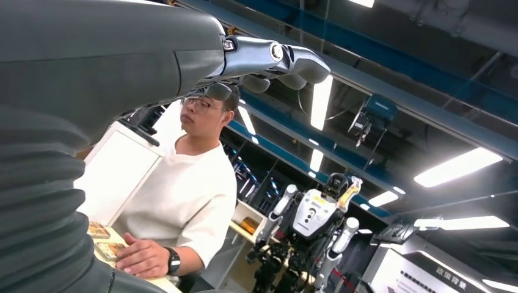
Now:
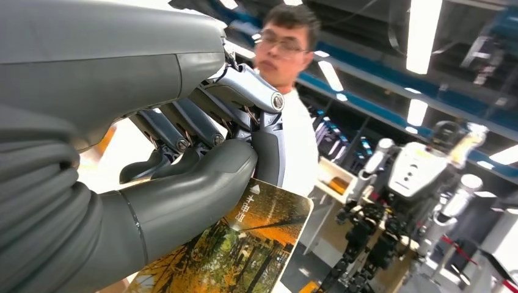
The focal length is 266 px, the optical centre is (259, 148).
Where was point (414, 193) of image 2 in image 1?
[312, 233]
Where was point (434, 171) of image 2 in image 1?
[327, 214]
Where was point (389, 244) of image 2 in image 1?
[291, 280]
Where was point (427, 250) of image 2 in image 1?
[321, 283]
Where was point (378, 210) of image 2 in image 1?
[283, 249]
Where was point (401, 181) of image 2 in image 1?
[302, 222]
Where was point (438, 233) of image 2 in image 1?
[330, 267]
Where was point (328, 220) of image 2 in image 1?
[238, 260]
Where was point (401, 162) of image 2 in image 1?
[303, 205]
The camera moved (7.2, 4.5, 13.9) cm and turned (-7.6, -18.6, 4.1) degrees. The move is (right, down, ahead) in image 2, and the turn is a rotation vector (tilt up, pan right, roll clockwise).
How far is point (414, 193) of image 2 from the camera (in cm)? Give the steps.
Same point in image 1: (312, 233)
Lens distortion: small
Without the rotation = (312, 233) rotated by (7.6, 18.6, -4.1) degrees = (414, 196)
Shift in y = 196 - 193 = 3 px, too small to triangulate
Depth by eye ~ 165.9 cm
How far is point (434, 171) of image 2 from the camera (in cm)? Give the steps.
Same point in image 1: (327, 214)
Lens distortion: small
Without the rotation = (327, 214) rotated by (7.6, 18.6, -4.1) degrees = (432, 175)
Shift in y = 175 - 171 = 4 px, too small to triangulate
Depth by eye ~ 163.1 cm
